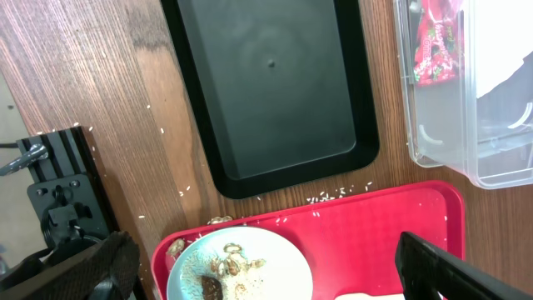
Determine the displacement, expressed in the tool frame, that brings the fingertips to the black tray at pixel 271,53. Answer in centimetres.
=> 0.4 cm right, 3.6 cm up, 25.5 cm forward.
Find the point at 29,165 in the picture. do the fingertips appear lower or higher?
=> Lower.
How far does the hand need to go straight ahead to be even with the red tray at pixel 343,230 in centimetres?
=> ~20.6 cm.
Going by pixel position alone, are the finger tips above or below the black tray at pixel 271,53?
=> Below.
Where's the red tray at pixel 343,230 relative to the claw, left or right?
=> Right.
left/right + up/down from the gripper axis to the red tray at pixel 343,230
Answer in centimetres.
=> 10.1 cm right, 18.2 cm down.
